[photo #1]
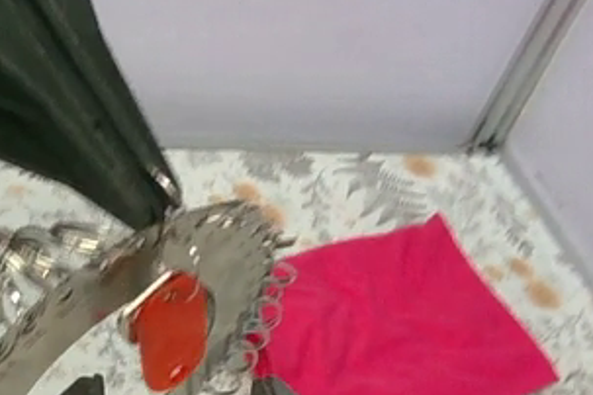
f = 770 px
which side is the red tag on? Left.
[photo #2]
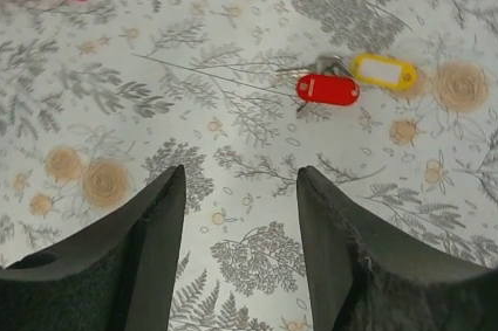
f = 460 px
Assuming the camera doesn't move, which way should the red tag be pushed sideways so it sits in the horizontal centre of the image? Left.
